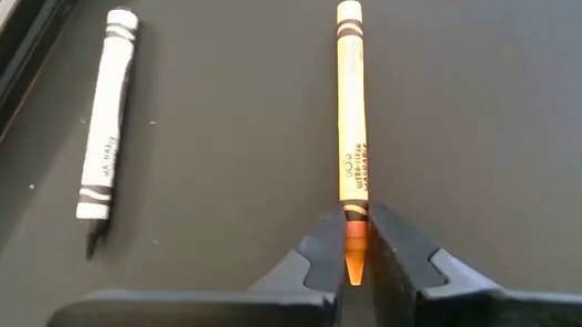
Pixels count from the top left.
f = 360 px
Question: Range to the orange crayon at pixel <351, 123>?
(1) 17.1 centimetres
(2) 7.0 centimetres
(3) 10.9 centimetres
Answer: 3

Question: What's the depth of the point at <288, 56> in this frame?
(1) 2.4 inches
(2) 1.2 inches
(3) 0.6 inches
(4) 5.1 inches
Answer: 4

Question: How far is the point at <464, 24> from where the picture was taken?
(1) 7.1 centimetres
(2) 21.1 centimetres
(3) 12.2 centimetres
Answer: 3

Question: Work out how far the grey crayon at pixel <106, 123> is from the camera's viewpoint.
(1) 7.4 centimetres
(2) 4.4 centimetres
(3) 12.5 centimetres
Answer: 3

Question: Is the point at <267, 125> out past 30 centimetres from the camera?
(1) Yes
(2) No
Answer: 2

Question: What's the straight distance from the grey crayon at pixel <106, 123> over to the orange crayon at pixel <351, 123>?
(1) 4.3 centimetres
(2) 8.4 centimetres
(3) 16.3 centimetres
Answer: 2

